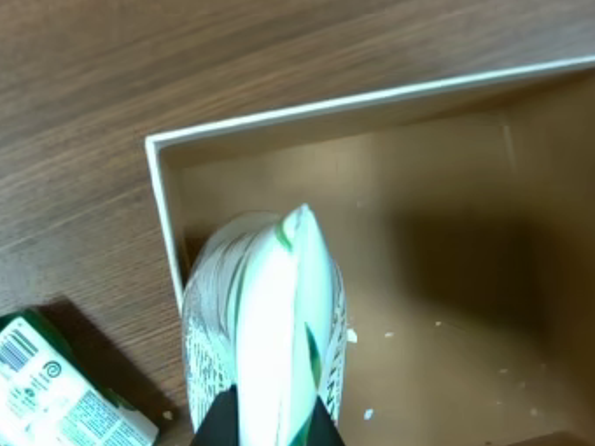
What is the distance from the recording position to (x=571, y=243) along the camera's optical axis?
0.278 m

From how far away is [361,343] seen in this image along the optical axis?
0.978 feet

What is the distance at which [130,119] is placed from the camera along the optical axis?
28.0 cm

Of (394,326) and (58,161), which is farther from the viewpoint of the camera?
(394,326)

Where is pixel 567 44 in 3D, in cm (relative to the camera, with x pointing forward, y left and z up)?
(31.3, -14.7, 9.7)

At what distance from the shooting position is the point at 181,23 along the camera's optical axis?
0.930ft

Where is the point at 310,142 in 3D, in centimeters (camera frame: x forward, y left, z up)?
(28.4, -0.6, 4.0)

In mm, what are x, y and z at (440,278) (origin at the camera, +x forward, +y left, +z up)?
(304, -75, -30)

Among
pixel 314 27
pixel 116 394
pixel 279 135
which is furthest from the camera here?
pixel 314 27

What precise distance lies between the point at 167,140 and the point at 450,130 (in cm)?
17.3

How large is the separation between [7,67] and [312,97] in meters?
0.152

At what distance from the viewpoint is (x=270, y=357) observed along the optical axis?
0.080m

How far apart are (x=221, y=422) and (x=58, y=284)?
0.224 meters

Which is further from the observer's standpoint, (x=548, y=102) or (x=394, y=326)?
(x=394, y=326)

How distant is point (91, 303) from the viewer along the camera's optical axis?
0.913ft

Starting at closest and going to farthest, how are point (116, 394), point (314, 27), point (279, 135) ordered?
point (279, 135)
point (116, 394)
point (314, 27)

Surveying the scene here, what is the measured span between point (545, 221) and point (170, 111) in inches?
7.81

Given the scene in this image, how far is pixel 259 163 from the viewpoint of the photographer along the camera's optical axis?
0.944 feet

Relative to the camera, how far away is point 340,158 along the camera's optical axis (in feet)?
0.965

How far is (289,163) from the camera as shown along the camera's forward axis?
290mm

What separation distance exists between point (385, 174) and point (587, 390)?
151 millimetres
